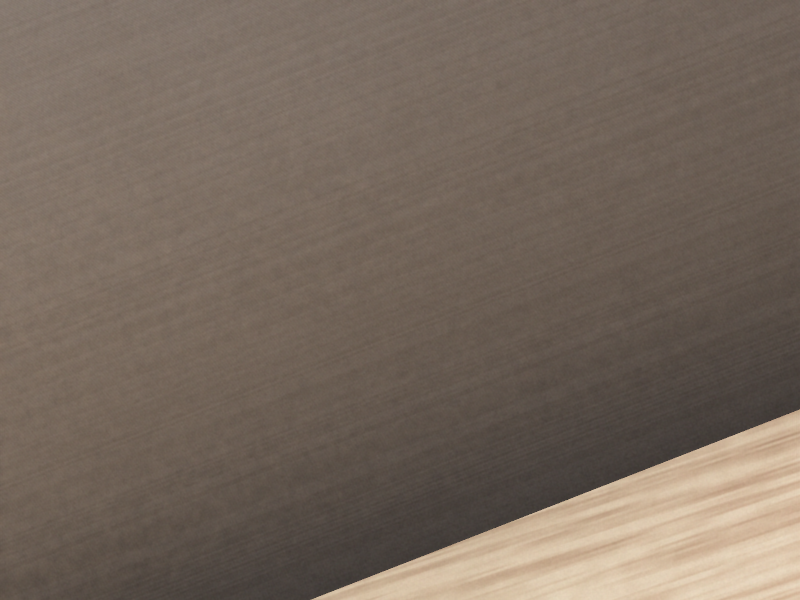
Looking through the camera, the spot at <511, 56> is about 53.9 cm away.
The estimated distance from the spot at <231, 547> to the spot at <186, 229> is 9.5 cm.
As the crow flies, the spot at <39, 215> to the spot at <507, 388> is 12.8 cm.
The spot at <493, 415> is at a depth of 59.6 cm.
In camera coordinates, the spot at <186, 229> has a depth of 54.3 cm.
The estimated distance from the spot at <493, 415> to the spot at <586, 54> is 10.1 cm.
